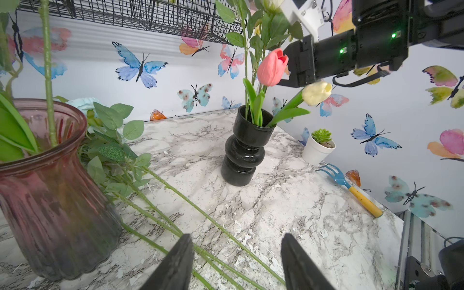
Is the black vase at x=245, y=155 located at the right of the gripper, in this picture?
Yes

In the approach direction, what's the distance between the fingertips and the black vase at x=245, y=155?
27.0 centimetres

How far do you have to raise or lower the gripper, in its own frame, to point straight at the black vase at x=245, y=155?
10.0 centimetres down

